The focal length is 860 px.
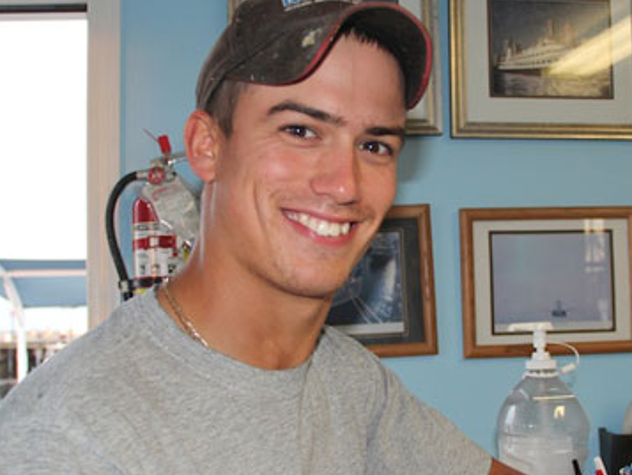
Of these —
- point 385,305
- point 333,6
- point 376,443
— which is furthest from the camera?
point 385,305

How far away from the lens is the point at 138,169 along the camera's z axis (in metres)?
1.95

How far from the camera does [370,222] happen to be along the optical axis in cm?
106

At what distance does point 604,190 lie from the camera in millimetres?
2026

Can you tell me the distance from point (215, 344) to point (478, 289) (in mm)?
1112

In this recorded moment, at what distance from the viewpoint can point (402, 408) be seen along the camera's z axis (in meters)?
1.22

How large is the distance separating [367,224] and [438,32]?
1.07m

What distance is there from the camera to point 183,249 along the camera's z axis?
5.65ft

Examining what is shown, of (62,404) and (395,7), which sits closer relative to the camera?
(62,404)

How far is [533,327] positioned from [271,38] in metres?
1.03

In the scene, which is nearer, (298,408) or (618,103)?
(298,408)

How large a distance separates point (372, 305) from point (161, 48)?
76 cm

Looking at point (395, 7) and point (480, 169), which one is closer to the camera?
point (395, 7)

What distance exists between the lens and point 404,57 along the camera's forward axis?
1065 mm

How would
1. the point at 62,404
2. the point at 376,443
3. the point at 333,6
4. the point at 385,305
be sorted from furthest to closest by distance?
the point at 385,305
the point at 376,443
the point at 333,6
the point at 62,404

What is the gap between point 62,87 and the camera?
7.45 feet

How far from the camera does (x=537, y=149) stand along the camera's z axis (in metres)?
2.02

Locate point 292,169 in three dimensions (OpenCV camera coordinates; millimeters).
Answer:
(-25, -78, 988)

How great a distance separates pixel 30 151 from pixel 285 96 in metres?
1.51

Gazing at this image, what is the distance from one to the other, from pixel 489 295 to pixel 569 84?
540 mm

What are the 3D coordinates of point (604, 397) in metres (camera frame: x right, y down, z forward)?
(0.68, 0.38, 1.98)

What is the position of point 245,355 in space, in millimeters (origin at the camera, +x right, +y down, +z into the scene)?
(-79, 133, 977)

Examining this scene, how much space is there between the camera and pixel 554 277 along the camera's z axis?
200cm
